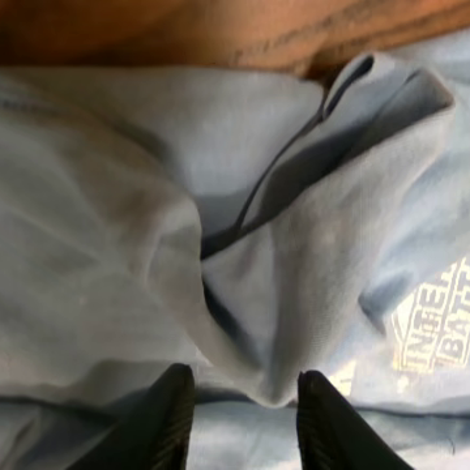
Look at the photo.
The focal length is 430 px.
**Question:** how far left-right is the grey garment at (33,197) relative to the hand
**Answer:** left by 6.5 cm

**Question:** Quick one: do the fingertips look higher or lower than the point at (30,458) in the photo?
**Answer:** higher

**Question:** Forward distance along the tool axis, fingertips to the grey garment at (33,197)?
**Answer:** 5.0 cm

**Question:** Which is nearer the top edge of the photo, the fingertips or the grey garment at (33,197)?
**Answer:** the grey garment at (33,197)

